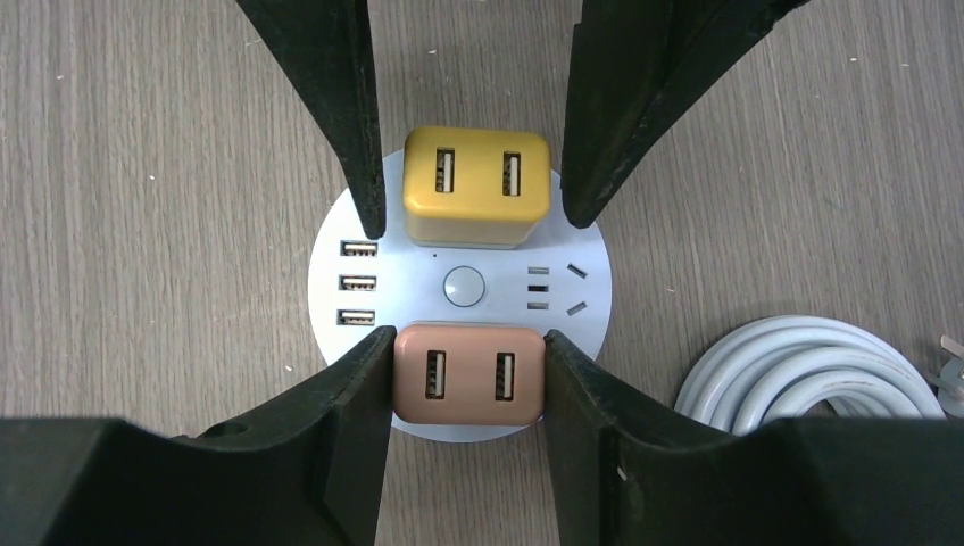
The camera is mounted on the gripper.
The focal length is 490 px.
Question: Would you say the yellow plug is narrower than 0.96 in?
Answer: No

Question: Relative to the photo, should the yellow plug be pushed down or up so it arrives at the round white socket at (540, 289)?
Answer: down

